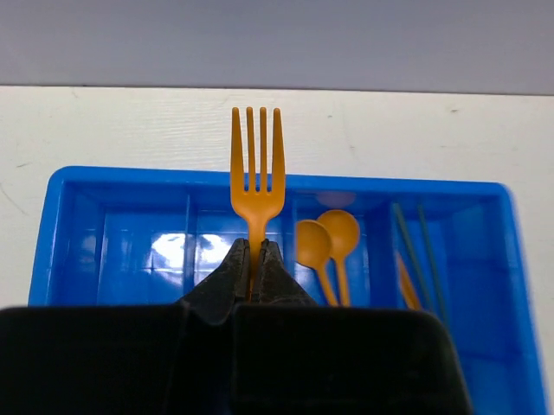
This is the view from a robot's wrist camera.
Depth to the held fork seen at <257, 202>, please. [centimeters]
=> 14 cm
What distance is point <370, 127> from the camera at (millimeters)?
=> 361 mm
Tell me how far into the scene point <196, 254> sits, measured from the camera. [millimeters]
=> 305 mm
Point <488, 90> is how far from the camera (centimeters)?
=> 38 cm
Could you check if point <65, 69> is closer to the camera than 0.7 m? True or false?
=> true
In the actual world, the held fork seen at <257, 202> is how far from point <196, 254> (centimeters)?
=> 18 cm
